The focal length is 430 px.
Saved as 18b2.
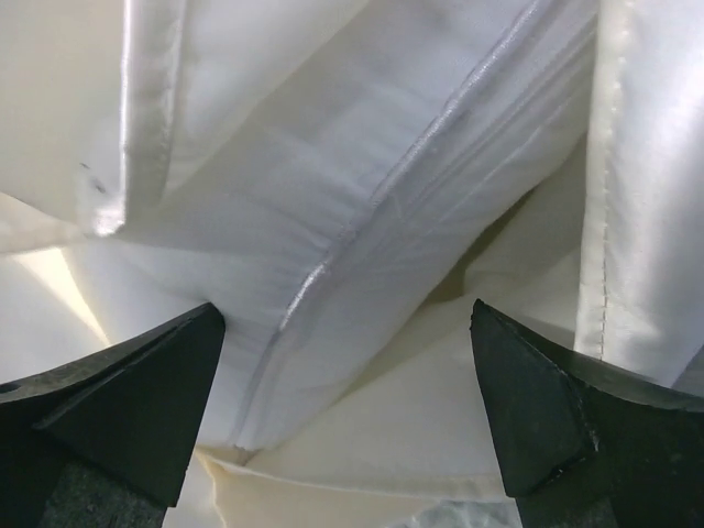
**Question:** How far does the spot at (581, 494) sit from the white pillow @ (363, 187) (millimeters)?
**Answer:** approximately 77 millimetres

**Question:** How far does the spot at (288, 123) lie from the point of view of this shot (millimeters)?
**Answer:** approximately 104 millimetres

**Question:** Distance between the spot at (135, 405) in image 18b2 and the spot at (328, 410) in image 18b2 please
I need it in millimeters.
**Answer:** approximately 93 millimetres

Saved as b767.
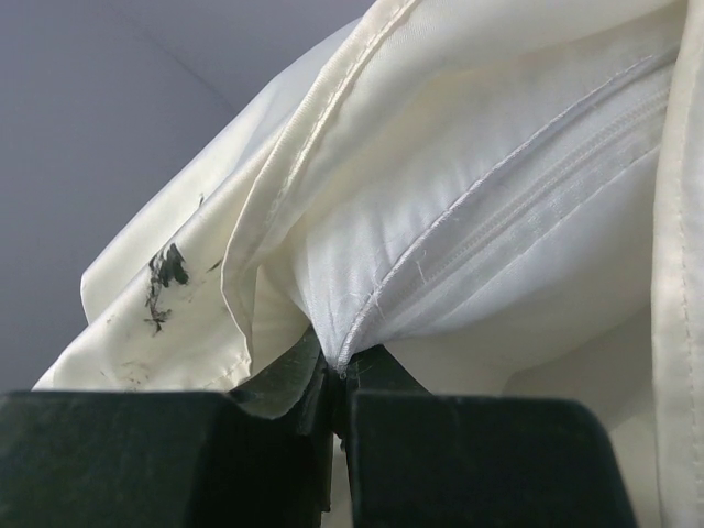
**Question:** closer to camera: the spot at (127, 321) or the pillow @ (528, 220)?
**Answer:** the pillow @ (528, 220)

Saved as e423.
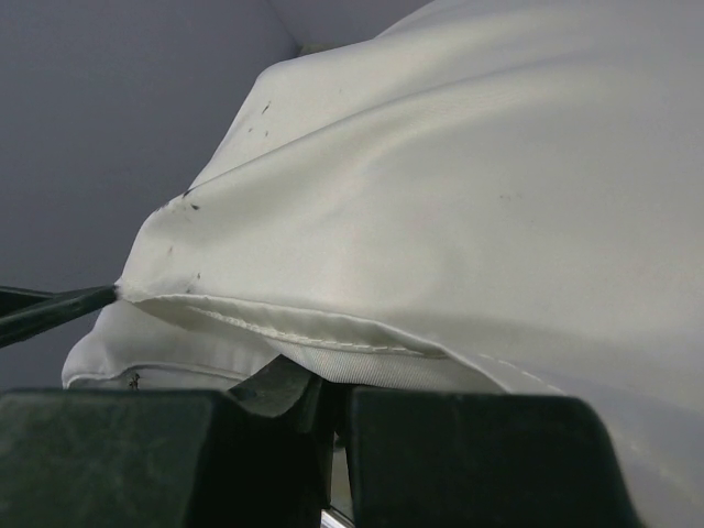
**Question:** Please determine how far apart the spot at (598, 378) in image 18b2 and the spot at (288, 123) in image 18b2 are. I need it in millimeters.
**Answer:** approximately 87 millimetres

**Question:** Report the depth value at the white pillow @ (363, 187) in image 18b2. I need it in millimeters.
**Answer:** approximately 107 millimetres

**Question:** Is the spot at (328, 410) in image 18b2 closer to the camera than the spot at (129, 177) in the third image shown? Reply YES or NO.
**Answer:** YES

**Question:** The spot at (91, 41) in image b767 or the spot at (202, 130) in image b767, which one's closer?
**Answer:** the spot at (91, 41) in image b767

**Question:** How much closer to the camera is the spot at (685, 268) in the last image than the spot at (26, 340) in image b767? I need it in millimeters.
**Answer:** 551 millimetres

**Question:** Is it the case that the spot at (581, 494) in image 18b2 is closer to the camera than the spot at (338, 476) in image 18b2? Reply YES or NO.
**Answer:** YES

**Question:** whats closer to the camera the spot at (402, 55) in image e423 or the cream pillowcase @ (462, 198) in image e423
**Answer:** the cream pillowcase @ (462, 198) in image e423

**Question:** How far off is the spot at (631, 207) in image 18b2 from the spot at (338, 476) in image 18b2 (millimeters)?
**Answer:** approximately 144 millimetres

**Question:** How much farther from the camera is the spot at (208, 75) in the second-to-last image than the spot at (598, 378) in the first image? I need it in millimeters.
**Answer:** 759 millimetres

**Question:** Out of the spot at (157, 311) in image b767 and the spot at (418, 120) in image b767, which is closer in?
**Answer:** the spot at (418, 120) in image b767

